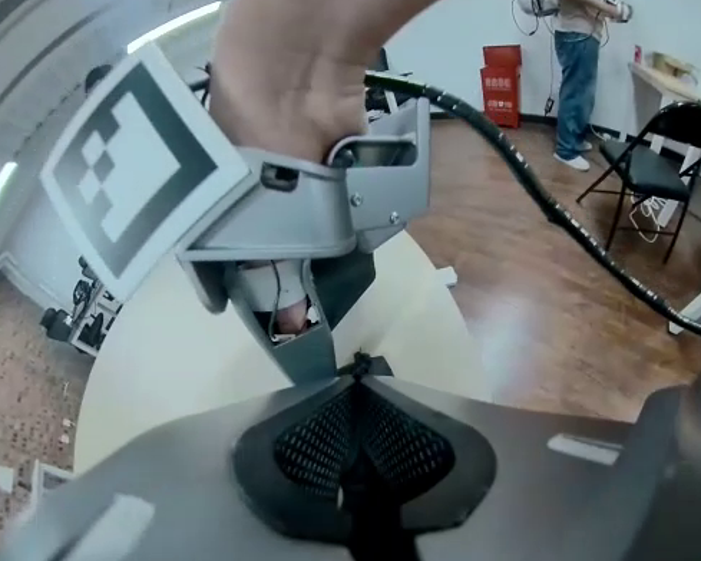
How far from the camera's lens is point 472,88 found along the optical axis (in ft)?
5.59

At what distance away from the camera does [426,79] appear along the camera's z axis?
188.4cm

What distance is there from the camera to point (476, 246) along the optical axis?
3.543 feet

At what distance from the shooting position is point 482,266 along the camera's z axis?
3.269ft

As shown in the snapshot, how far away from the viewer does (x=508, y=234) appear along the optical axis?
1040mm

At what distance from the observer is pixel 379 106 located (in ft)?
6.78

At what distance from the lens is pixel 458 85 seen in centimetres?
175.7
